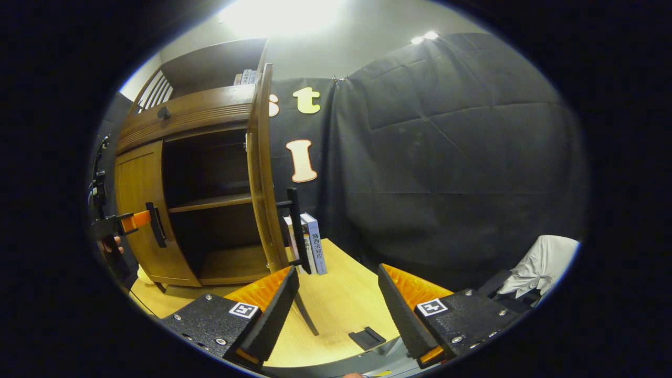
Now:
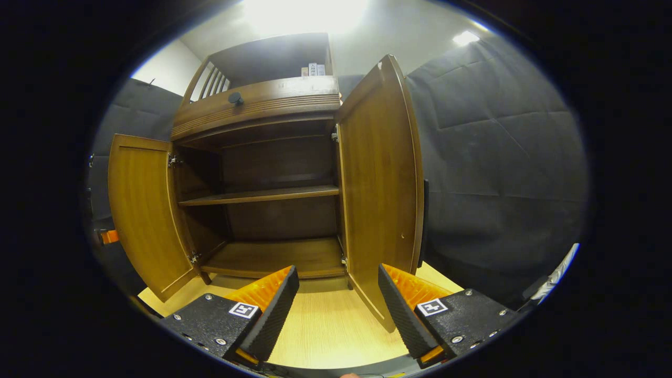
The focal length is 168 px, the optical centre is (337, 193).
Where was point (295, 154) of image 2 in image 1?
[222, 162]
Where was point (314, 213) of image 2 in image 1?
[244, 220]
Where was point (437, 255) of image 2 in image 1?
[377, 255]
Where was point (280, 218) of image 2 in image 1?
[214, 227]
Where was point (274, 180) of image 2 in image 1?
[204, 189]
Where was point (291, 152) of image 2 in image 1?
[219, 160]
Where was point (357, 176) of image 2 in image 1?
[255, 184]
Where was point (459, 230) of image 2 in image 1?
[393, 229]
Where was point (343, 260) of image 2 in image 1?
[268, 265]
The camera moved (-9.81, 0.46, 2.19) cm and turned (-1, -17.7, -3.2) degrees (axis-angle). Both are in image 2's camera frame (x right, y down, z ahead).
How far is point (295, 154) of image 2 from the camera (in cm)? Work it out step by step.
In image 1: (222, 162)
Lens distortion: too large to triangulate
Depth by eye ≈ 66.4 cm
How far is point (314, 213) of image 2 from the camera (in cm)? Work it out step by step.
In image 1: (244, 220)
Lens distortion: too large to triangulate
Depth by eye ≈ 73.1 cm
